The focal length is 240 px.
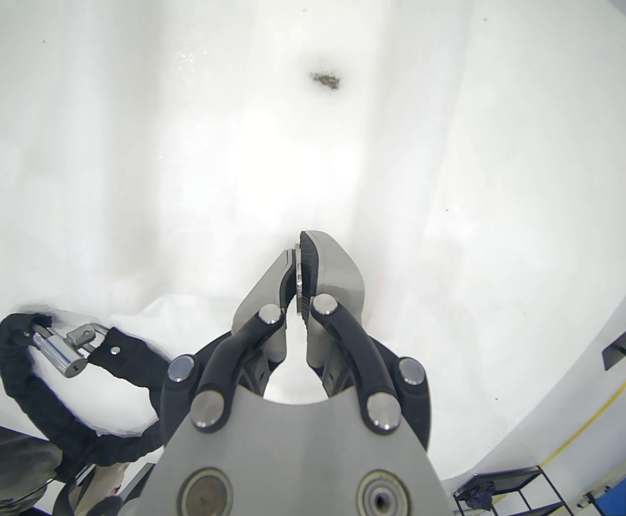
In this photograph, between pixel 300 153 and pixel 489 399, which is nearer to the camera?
pixel 300 153

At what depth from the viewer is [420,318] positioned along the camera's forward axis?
8.76 inches

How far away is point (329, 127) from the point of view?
5.67 inches

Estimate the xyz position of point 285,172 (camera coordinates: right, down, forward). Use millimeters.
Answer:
(-10, -52, 157)

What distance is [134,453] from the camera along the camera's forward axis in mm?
258

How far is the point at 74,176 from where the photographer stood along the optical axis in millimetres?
159

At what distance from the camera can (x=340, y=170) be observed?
0.508 feet

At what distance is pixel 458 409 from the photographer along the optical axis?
0.933 ft

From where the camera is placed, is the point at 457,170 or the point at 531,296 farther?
the point at 531,296

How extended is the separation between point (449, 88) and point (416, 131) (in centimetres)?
3.1

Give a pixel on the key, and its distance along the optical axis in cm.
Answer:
(297, 277), 11.4 cm

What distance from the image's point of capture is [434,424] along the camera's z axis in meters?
0.29

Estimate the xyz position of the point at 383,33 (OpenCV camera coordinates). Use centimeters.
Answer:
(4.8, -12.3, 12.4)

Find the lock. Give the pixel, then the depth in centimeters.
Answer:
(56,355), 17.6 centimeters

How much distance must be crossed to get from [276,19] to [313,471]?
190 millimetres

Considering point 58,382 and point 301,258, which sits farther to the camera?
point 58,382

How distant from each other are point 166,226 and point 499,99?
0.25m

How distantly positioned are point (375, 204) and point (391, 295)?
9.1 cm

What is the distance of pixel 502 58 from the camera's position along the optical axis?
0.13 m
